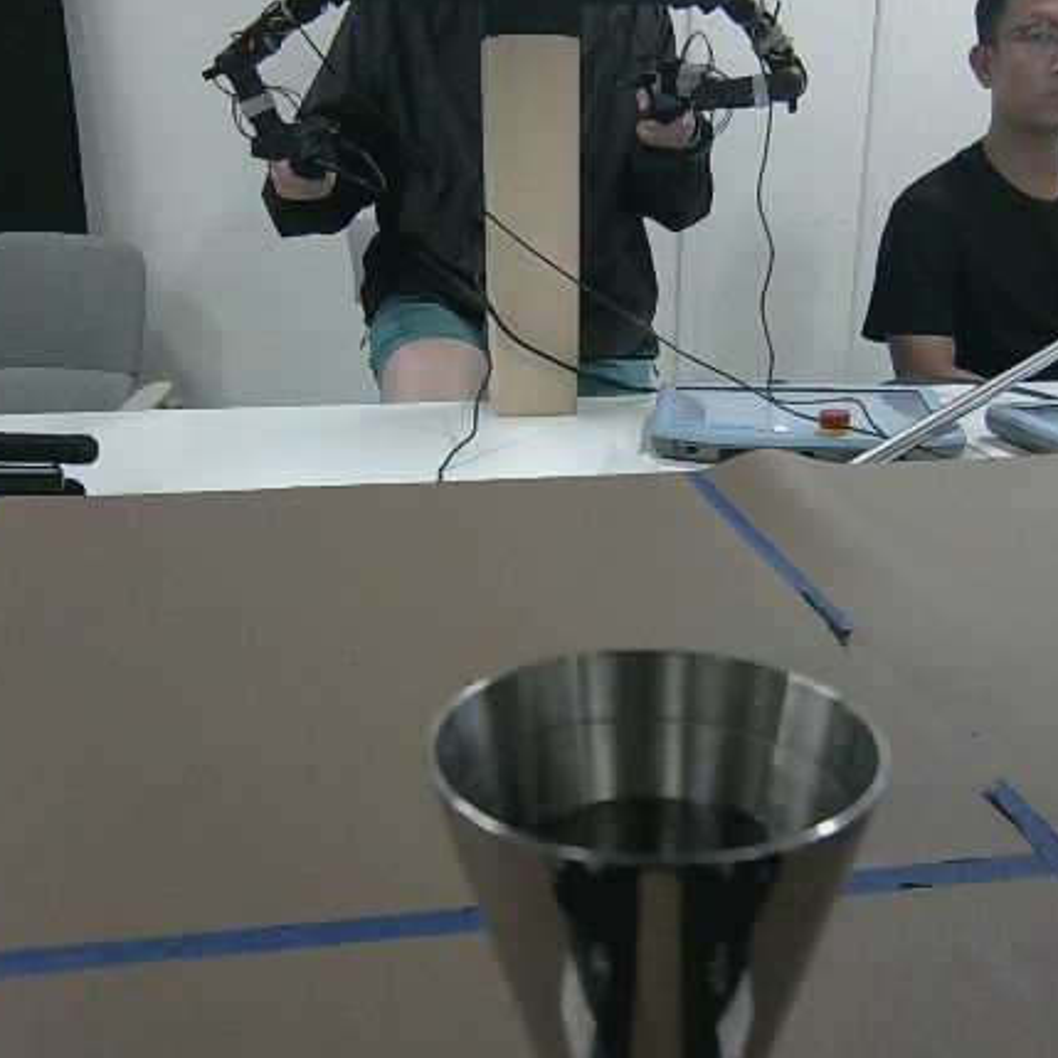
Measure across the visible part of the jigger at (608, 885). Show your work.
Actual size ≈ 4.9 cm
Edge pixels: (472, 885), (839, 885)
Apparent size = 839 - 472 = 367 px
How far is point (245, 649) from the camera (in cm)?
45.7
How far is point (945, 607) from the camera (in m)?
0.494
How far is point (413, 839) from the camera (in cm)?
33.2
